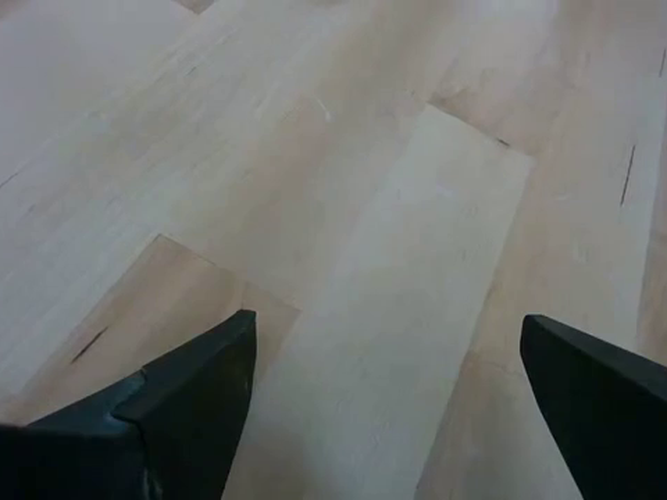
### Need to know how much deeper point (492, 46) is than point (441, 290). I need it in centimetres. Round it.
By about 5 centimeters.

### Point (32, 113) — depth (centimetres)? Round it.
Close to 13 centimeters.

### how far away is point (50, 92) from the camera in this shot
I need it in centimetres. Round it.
13 centimeters or so.

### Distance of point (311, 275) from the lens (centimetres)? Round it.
12 centimeters or so.

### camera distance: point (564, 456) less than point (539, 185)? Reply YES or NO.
YES

